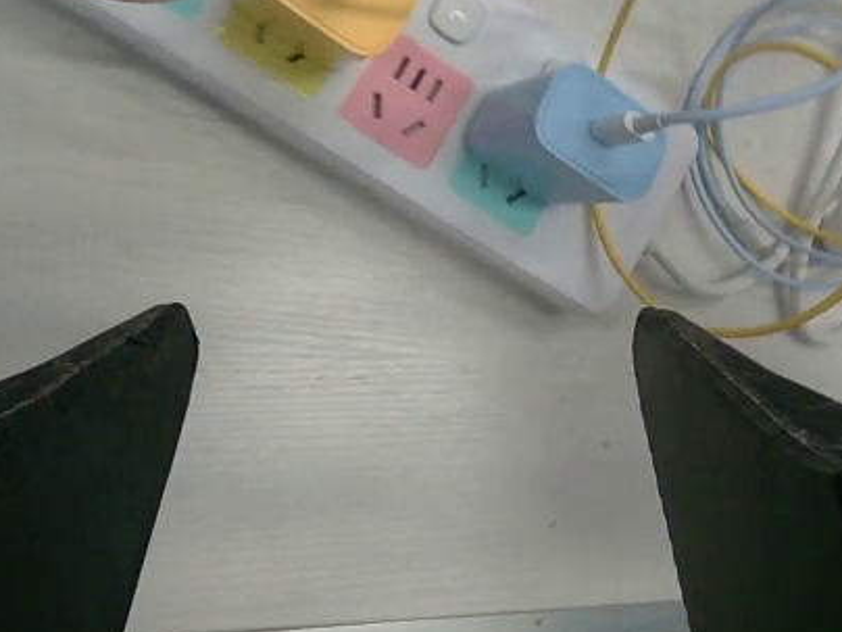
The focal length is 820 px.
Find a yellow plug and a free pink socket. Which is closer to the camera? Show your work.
Yellow plug: pixel (334, 19), depth ≈ 20.4 cm
Free pink socket: pixel (407, 101), depth ≈ 25.7 cm
Comparison: 20.4 < 25.7
Closer: yellow plug
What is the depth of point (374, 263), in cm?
29.0
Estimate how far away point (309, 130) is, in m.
0.247
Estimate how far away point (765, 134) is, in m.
0.337
